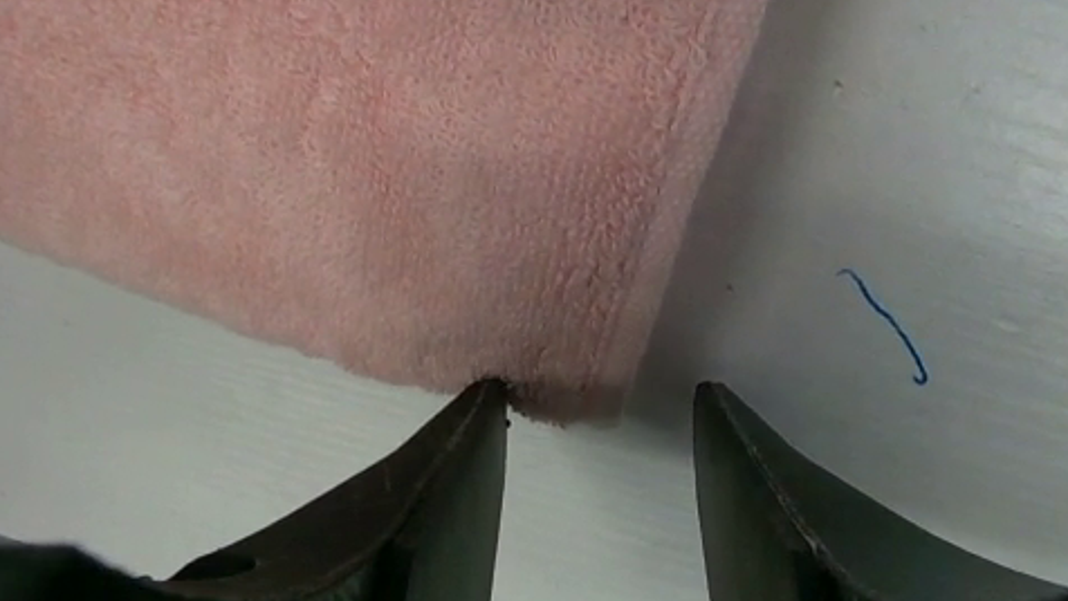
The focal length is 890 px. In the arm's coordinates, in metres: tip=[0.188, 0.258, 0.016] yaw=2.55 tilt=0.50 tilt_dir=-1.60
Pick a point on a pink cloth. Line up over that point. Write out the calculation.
Pink cloth: pixel (335, 48)
Going straight down, the gripper lands at: (597, 404)
Offset right in the picture ≈ -0.036 m
Offset up in the picture ≈ 0.059 m
Picture right, in the arm's axes = (cos(yaw), sin(yaw)) = (cos(2.55), sin(2.55)) = (-0.830, 0.558)
Picture up, in the arm's axes = (-sin(yaw), cos(yaw)) = (-0.558, -0.830)
Move = offset right · picture right + offset up · picture up = -0.036 · (-0.830, 0.558) + 0.059 · (-0.558, -0.830) = (-0.003, -0.069) m
New position = tip + move = (0.188, 0.258) + (-0.003, -0.069) = (0.185, 0.189) m
Distance to move = √((-0.003)² + (-0.069)²) = 0.069 m
Already lined up (within 0.02 m)? 0.069 ≥ 0.02, so no
